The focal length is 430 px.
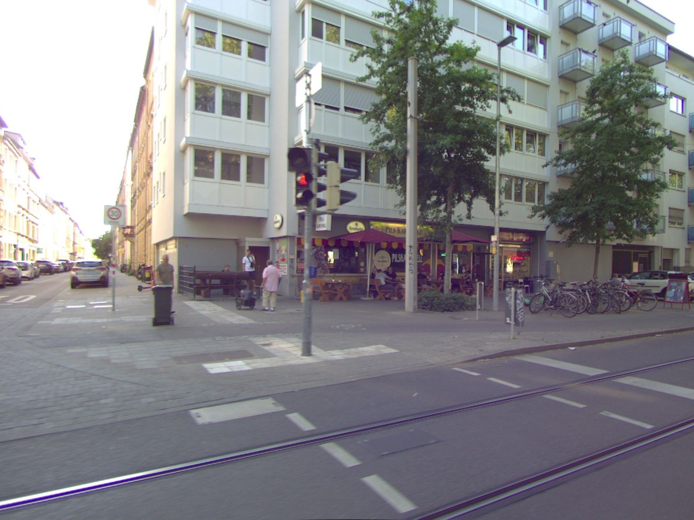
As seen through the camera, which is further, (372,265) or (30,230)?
(30,230)

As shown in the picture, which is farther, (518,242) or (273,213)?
(518,242)

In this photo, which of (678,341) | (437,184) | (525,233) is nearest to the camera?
(678,341)

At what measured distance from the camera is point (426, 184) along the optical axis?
1593cm

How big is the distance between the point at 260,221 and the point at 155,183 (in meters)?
8.87

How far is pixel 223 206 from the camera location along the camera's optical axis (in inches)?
730

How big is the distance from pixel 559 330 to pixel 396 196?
10.9m

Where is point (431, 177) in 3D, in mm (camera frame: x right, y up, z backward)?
(3134, 2936, -15761)

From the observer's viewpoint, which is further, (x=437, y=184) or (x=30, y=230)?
(x=30, y=230)

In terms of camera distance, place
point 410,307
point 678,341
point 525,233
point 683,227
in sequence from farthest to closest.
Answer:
point 683,227 → point 525,233 → point 410,307 → point 678,341

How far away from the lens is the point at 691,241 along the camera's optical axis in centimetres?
3337

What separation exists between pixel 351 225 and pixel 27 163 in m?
62.1

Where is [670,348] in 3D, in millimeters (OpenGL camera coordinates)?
(6221, -1632, -8116)

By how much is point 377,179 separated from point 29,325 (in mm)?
13374

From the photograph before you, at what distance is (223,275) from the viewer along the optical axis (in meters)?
16.8

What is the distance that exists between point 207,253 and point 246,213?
2.52 metres

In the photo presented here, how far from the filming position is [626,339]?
30.2 ft

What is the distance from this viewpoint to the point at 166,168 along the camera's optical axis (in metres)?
20.0

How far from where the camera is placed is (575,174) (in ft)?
68.5

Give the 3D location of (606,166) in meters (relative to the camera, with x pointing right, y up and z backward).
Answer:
(11.55, 4.02, -18.85)

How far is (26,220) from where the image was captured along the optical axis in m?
60.2

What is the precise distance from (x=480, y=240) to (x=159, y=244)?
60.0 feet

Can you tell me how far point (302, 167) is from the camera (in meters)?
6.93
